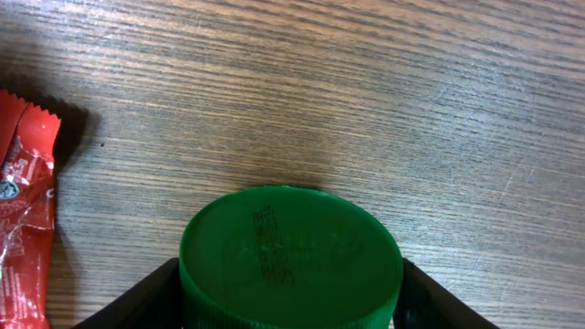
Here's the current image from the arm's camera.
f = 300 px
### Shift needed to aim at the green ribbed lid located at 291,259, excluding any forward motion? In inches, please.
right: 0.0 / up: 0.4

